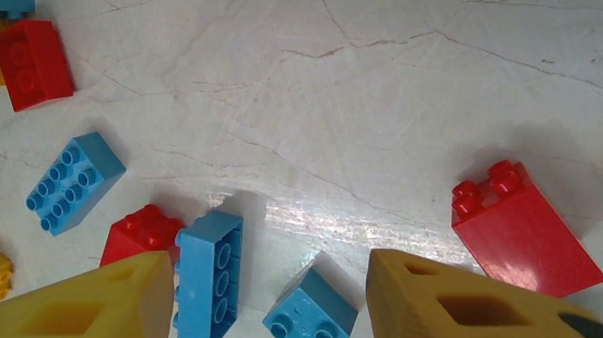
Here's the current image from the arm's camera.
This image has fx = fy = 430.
Compute the x-y correction (tool frame, no approach) needed to point the gripper at the long blue brick at (x=210, y=279). No need to be exact.
Answer:
left: 3 cm, down: 9 cm
Relative move from jaws to the small blue brick at (x=310, y=317)? No need to be exact.
Answer:
right: 2 cm, down: 10 cm, forward: 7 cm
Work out how far left or right the red brick at (x=523, y=231) is from the claw. No need to be exact.
Answer:
right: 9 cm
